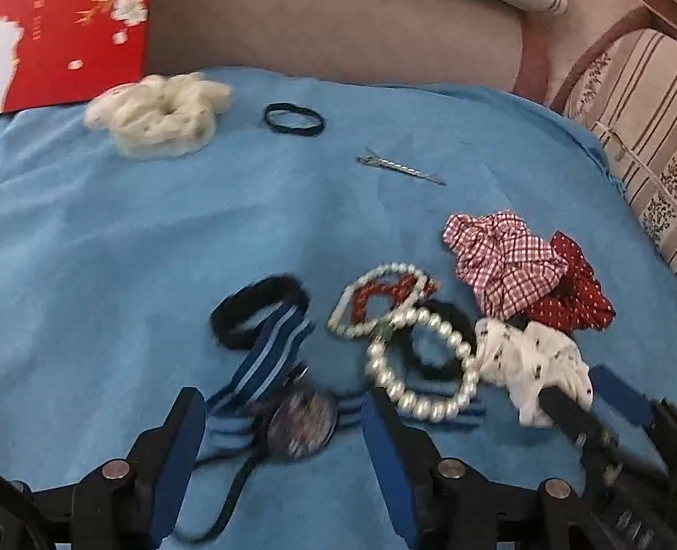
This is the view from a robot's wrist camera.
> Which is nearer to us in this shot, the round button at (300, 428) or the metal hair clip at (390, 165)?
round button
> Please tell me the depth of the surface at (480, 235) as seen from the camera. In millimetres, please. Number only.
256
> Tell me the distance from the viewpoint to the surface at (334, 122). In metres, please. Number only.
0.344
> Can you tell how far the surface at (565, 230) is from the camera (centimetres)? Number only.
34.4
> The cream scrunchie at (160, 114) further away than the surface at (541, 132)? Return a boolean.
False
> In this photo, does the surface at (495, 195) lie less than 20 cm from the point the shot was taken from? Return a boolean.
False
